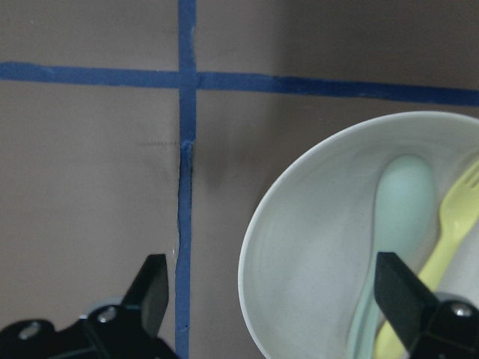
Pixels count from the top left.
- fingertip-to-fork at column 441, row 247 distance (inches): 5.1
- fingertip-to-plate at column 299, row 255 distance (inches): 3.3
